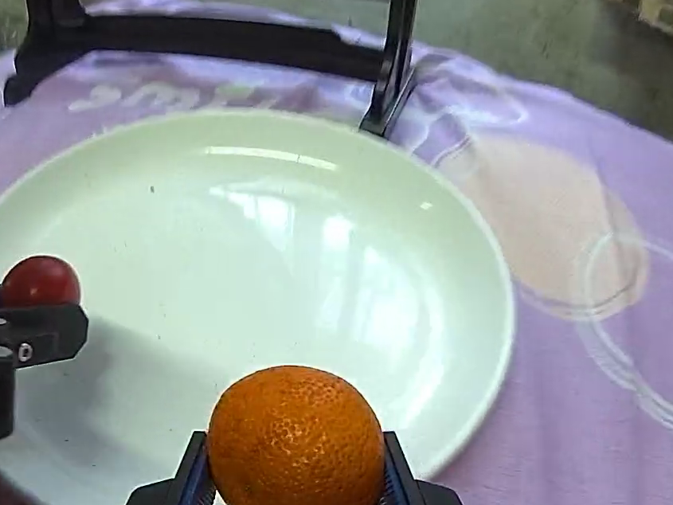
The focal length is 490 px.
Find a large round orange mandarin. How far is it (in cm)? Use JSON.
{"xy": [295, 438], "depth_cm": 10.0}
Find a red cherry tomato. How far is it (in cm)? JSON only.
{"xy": [38, 279], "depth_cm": 15.4}
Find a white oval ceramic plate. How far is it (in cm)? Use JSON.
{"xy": [228, 244], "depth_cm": 24.8}
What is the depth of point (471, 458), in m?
0.182
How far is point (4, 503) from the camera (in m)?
0.157
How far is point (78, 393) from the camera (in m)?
0.185
